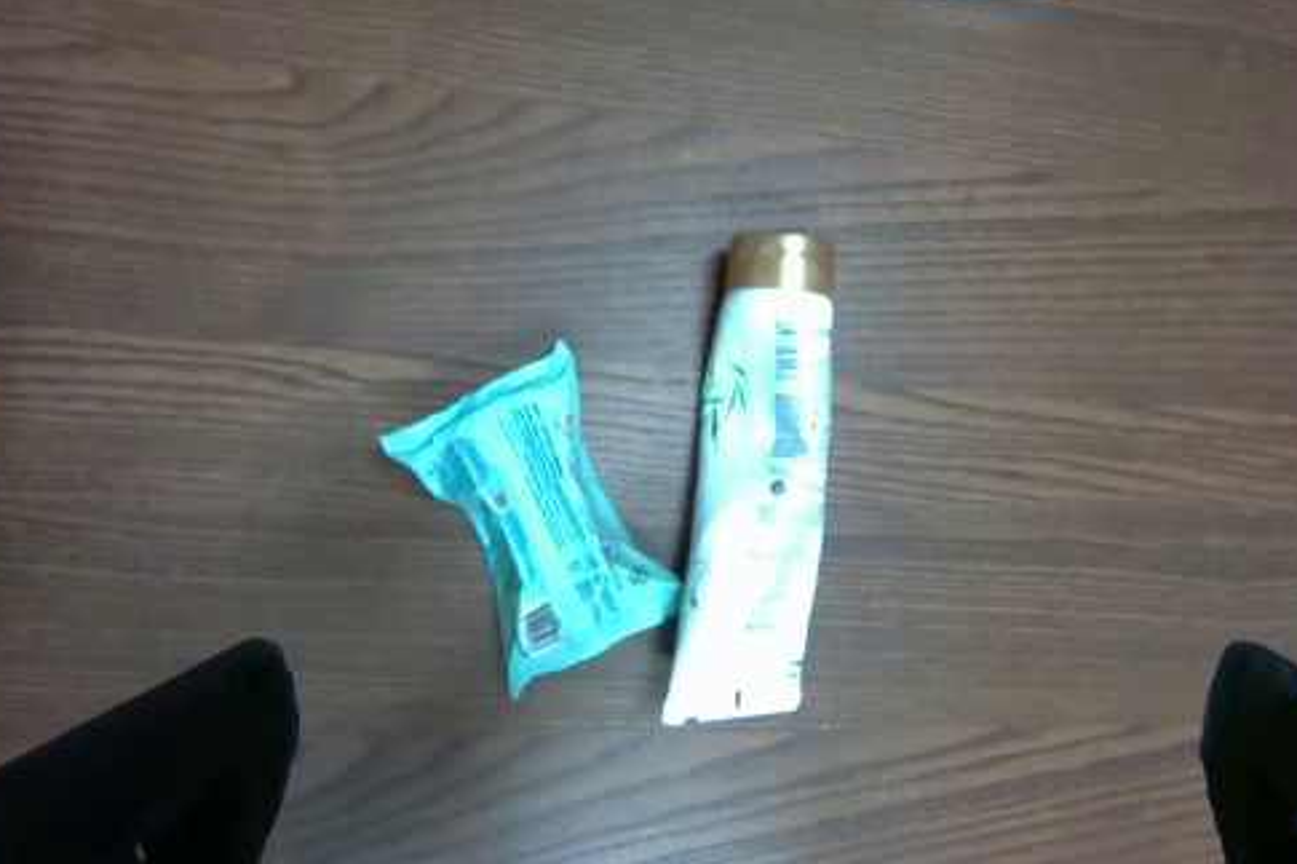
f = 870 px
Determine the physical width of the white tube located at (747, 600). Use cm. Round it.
The white tube located at (747, 600): about 5 cm.
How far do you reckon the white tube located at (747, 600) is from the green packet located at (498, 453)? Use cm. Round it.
About 12 cm apart.
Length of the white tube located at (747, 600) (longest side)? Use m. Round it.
Around 0.21 m, longest side.
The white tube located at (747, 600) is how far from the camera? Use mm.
The white tube located at (747, 600) sits about 364 mm away.
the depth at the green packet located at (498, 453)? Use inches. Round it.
About 14 in from the camera.
